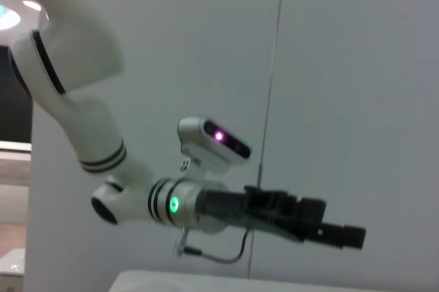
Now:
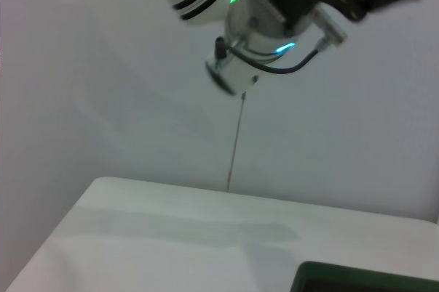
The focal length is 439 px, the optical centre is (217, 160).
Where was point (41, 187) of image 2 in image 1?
[67, 283]
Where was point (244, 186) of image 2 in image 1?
[265, 271]
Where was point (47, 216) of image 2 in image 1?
out of view
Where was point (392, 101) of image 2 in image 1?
[401, 181]
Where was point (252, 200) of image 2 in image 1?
[274, 285]
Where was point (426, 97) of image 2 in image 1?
[433, 176]
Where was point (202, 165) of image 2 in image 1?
[222, 252]
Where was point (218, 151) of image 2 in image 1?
[237, 238]
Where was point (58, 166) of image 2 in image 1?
[84, 261]
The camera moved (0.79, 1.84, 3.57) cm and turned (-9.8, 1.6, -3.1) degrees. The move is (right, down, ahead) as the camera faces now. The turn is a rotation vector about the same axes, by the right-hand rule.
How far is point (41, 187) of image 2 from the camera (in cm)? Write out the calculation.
Same point in image 1: (67, 283)
Lens distortion: small
Without the rotation = (67, 283) rotated by (9.8, -1.6, 3.1) degrees = (54, 198)
Disparity in x = 54 - 41 = 13 px
Pixels from centre = 54 - 217 = -163 px
Depth = (focal length × move right - pixels from centre × move ahead) / disparity = (439 × 0.79 - (-163) × 3.57) / 13 = (346.81 - (-581.91)) / 13 = 928.72 / 13 = 71.4 cm
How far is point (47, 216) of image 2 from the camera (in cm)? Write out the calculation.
Same point in image 1: out of view, so can't triangulate
Depth ≈ 74.2 cm
